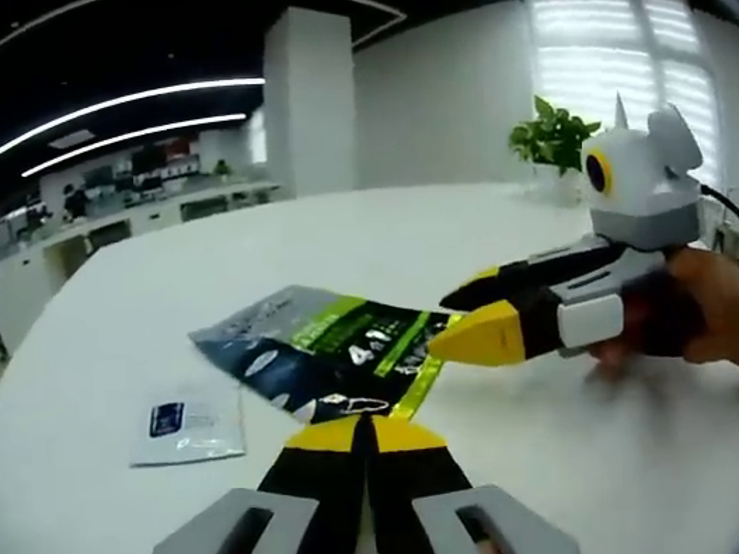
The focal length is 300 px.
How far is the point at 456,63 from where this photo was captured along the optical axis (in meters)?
2.242

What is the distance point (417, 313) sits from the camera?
211mm

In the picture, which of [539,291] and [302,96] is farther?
[302,96]

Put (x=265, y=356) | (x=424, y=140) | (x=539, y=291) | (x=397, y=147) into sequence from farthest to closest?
(x=397, y=147) > (x=424, y=140) > (x=265, y=356) > (x=539, y=291)

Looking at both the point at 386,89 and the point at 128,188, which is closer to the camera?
the point at 386,89

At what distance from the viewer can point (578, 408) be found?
0.115m

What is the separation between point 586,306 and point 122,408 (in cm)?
24.9

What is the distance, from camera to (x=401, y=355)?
0.168 m

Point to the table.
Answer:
(627, 446)

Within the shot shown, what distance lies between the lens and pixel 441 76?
2425mm

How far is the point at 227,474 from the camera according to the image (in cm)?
9.3

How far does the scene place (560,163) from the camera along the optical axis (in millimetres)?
739

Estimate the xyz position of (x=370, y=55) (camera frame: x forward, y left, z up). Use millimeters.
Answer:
(3001, -42, 2810)

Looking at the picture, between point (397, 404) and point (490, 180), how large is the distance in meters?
2.722

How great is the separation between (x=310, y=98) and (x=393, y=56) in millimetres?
1331

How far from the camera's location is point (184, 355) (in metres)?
0.169

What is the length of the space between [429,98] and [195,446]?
3235mm

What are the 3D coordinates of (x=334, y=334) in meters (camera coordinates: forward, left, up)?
(0.191, 0.023, -0.038)
